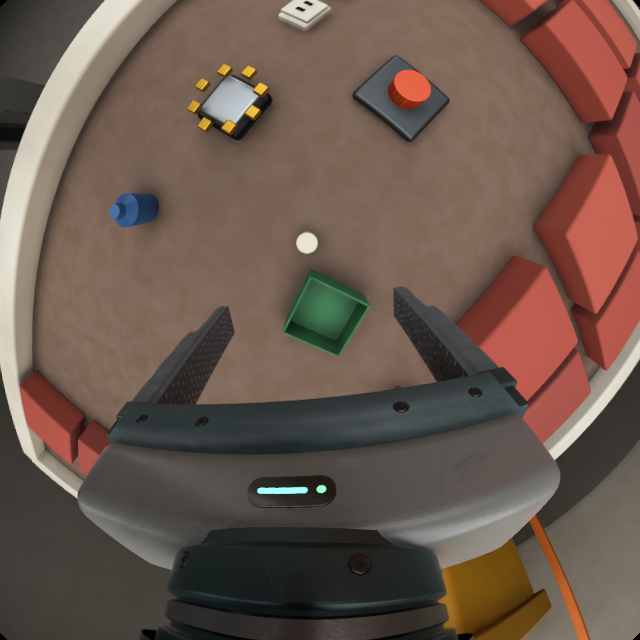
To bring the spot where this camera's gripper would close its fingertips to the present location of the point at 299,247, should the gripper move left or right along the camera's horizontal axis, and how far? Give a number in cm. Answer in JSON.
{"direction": "left", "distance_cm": 2.4}

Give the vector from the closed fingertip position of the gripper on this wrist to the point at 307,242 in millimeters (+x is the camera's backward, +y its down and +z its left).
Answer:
(-185, -109, 12)

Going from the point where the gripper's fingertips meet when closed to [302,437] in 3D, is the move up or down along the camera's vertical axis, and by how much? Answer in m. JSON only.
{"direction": "down", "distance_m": 0.037}

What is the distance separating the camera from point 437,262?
427mm

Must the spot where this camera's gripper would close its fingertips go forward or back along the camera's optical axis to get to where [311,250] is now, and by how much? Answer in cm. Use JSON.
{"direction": "forward", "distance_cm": 19.0}

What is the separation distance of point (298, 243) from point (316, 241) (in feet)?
0.089

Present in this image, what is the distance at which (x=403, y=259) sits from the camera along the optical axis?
425 mm

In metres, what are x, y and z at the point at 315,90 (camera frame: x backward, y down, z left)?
(-0.311, -0.355, 0.007)

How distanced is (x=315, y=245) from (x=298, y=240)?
0.087 feet

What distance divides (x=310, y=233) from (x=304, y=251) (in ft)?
0.095

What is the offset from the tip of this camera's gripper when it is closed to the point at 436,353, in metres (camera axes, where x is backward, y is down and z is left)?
(0.081, 0.024, -0.066)

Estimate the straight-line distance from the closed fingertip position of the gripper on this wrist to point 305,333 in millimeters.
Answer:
239

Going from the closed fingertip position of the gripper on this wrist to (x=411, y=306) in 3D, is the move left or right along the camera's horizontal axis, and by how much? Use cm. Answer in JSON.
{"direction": "right", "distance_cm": 6.4}

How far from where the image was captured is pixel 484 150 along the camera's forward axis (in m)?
0.344

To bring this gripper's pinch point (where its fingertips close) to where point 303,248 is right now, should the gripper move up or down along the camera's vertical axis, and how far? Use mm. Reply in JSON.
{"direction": "up", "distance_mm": 100}

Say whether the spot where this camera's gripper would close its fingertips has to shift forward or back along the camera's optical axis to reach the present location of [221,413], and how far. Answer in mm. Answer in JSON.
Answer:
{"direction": "back", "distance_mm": 133}

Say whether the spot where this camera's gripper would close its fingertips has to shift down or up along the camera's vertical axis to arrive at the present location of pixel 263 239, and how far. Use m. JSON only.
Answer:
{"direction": "up", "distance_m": 0.120}

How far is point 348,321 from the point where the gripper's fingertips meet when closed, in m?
0.255

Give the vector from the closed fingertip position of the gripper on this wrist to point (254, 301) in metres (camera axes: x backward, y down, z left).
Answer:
(-0.242, -0.024, 0.105)

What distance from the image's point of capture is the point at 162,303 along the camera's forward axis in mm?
446
